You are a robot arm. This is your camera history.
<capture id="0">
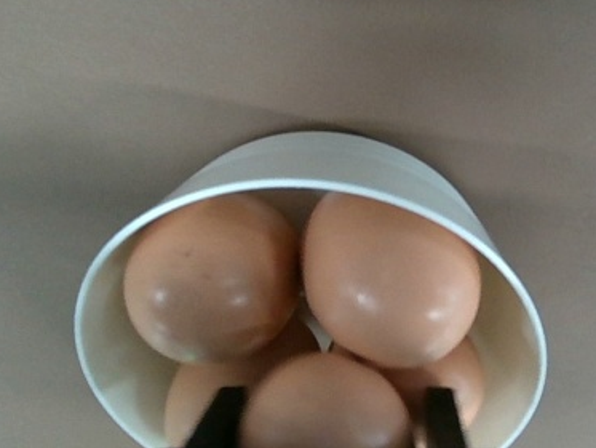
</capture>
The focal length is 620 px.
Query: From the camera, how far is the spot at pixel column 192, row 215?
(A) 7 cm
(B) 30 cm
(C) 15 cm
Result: (C) 15 cm
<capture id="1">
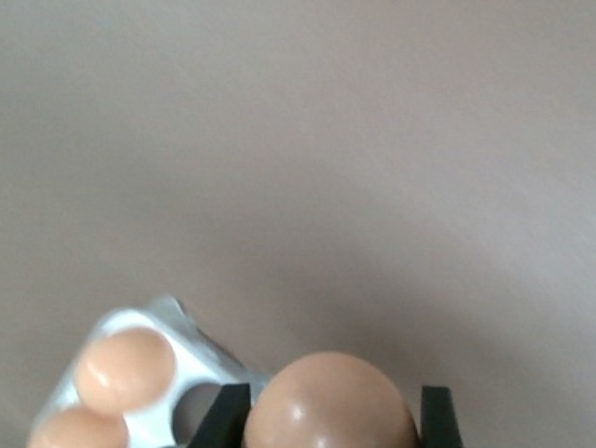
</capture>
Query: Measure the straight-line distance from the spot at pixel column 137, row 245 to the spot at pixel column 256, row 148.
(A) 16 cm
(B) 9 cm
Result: (B) 9 cm
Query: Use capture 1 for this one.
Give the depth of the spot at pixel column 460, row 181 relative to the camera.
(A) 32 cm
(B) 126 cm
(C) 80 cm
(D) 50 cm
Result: (A) 32 cm
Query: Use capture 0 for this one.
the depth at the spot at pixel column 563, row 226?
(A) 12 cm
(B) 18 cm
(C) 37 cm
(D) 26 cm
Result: (B) 18 cm
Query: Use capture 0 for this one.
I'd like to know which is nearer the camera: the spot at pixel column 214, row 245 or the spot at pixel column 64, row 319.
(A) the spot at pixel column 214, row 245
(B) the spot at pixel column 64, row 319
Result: (A) the spot at pixel column 214, row 245
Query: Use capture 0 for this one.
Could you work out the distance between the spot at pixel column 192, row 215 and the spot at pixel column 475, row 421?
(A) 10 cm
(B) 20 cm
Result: (A) 10 cm
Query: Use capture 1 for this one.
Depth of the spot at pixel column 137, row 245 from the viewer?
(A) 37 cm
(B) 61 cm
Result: (A) 37 cm
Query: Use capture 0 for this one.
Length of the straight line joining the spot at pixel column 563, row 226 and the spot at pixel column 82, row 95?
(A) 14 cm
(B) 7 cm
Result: (A) 14 cm
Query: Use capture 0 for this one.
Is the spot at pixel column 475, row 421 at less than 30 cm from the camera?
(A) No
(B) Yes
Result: (B) Yes
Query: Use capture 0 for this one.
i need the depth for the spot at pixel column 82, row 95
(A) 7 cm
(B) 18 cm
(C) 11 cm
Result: (B) 18 cm
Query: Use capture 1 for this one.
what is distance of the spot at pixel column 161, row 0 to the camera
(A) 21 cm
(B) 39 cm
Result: (B) 39 cm
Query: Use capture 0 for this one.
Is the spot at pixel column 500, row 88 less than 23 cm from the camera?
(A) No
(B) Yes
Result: (B) Yes
